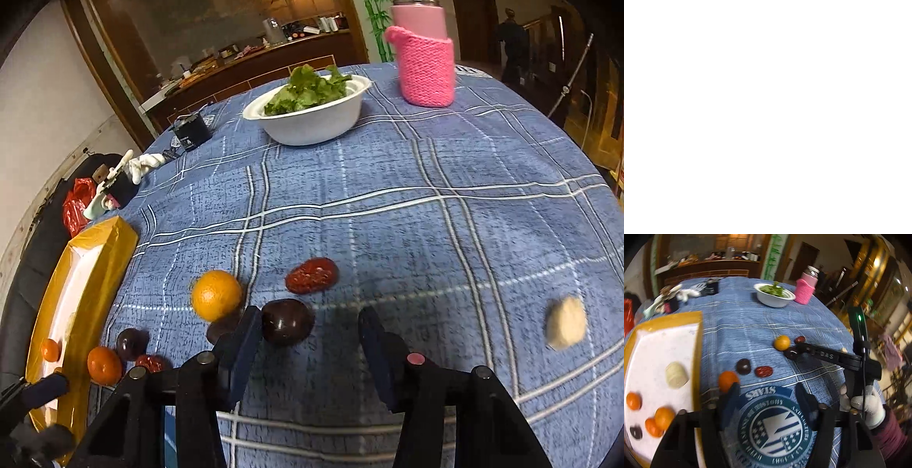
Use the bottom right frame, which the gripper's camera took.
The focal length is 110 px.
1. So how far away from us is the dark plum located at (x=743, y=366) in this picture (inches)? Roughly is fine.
Somewhere near 7in.
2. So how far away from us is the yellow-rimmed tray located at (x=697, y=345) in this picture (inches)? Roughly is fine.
Somewhere near 6in.
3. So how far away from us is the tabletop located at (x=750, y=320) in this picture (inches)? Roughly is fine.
Somewhere near 11in.
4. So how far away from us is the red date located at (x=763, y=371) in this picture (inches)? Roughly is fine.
Somewhere near 7in.
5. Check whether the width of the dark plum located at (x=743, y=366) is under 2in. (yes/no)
Yes
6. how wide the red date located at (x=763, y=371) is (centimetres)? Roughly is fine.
Looks like 2cm.
